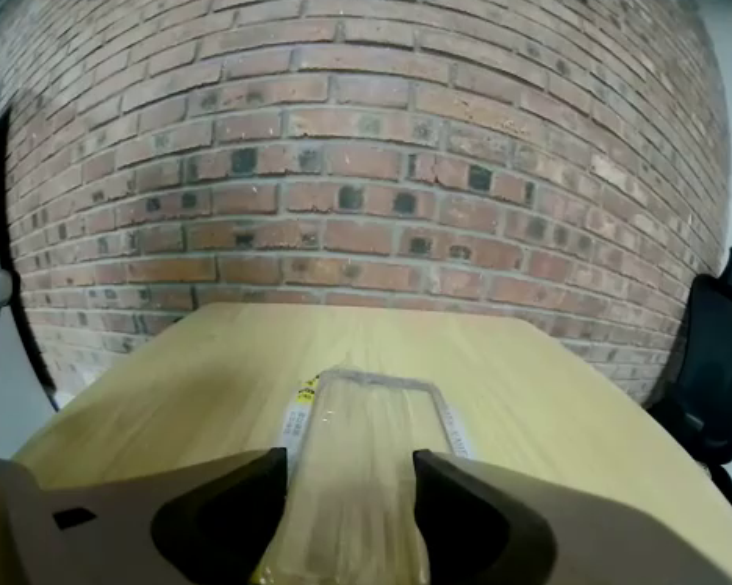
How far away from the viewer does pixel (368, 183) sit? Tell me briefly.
Estimated at 0.366 m.
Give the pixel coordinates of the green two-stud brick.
This image doesn't seem to have a green two-stud brick in it.
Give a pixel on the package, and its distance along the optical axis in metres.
(368, 404), 0.147 m
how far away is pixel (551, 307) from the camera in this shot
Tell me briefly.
Roughly 0.436 m from the viewpoint.
